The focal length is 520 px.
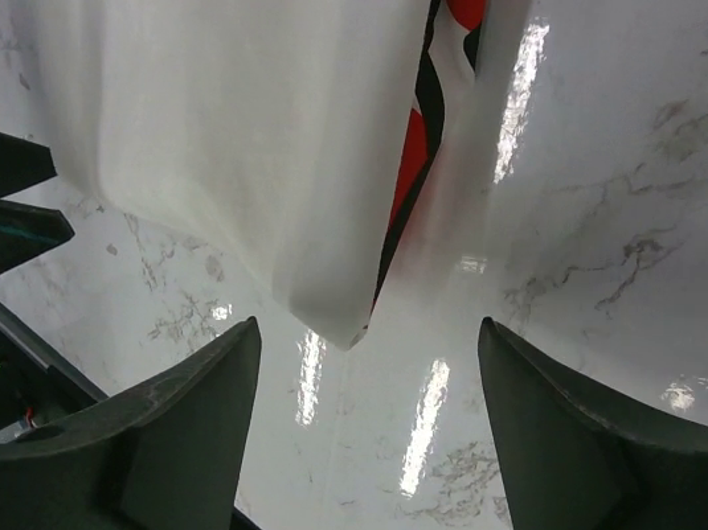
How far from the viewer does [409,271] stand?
17.6cm

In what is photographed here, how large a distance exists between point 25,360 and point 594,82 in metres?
0.498

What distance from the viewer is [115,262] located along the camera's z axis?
0.304 metres

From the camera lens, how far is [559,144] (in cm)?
13.2

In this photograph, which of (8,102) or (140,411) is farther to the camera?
(8,102)

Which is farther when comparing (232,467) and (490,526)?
(490,526)

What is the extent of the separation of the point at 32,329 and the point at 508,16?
451mm

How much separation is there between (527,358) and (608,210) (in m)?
0.049

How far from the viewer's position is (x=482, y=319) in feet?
0.497

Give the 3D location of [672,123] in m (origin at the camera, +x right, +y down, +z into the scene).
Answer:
(0.073, -0.033, 0.115)

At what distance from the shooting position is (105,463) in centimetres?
6.6

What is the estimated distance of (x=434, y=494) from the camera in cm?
20.8

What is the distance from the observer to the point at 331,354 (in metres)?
0.217

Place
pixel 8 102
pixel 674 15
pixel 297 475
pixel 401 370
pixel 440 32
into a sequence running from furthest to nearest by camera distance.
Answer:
1. pixel 8 102
2. pixel 297 475
3. pixel 401 370
4. pixel 440 32
5. pixel 674 15

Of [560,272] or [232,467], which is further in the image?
[560,272]

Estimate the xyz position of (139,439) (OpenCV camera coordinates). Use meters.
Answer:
(-0.031, 0.025, 0.075)

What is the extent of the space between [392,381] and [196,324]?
12.3 centimetres

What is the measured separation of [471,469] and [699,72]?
0.148 metres

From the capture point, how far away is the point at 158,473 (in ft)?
0.267

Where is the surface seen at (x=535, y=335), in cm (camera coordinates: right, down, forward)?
(5.5, 2.1, 15.6)

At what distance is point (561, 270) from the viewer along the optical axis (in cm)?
14.3

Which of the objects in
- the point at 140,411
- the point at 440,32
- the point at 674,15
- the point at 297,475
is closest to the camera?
the point at 140,411

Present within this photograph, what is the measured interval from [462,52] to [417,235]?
59 mm
